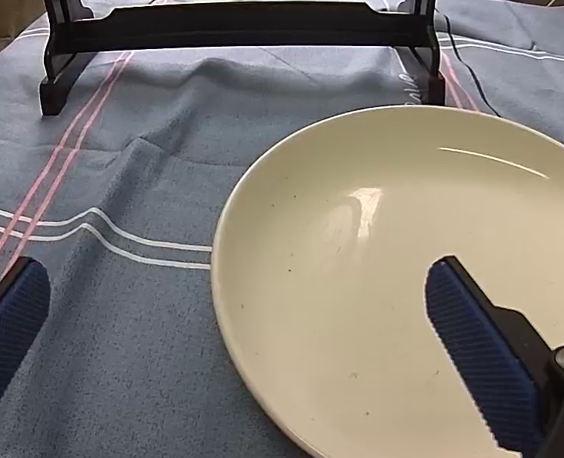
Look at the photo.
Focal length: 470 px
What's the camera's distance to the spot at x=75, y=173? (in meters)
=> 0.30 m
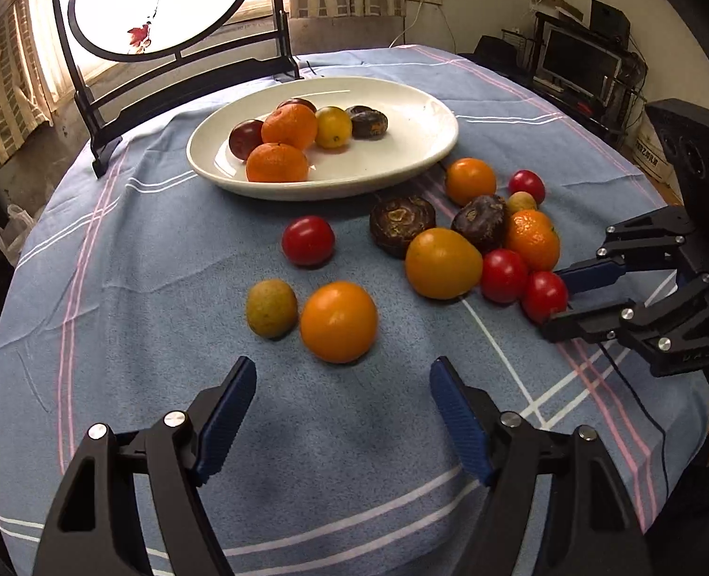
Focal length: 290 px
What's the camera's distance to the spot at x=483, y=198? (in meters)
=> 0.17 m
